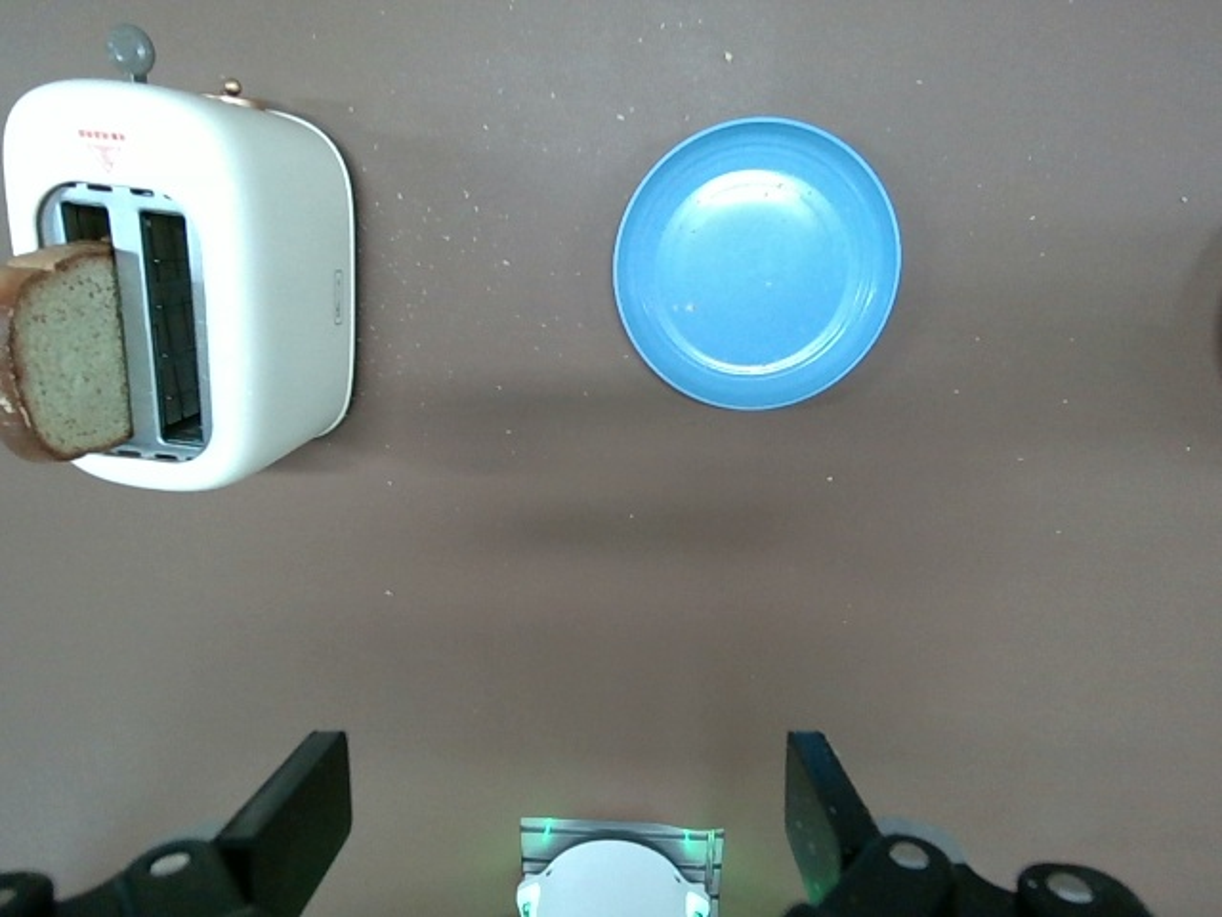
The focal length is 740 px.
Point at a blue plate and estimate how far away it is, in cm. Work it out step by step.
Position in the image: (757, 247)
Opposite edges: (757, 119), (757, 407)
Apparent span = 407 - 119 = 288 px
Real span ≈ 19.7 cm
Distance from the camera = focal length × real span / apparent span = 740 × 19.7 / 288 = 50.6 cm
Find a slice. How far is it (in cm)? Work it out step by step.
Position in the image: (65, 405)
Opposite edges: (48, 247), (69, 458)
Apparent span = √((69 - 48)² + (458 - 247)²) = 212 px
Real span ≈ 10.6 cm
Distance from the camera = focal length × real span / apparent span = 740 × 10.6 / 212 = 37.0 cm
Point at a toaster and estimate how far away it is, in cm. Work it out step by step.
Position in the image: (218, 195)
Opposite edges: (179, 90), (179, 490)
Apparent span = 490 - 90 = 400 px
Real span ≈ 21.7 cm
Distance from the camera = focal length × real span / apparent span = 740 × 21.7 / 400 = 40.1 cm
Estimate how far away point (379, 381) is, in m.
0.576
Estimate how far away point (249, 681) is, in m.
0.669
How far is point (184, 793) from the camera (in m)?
0.713
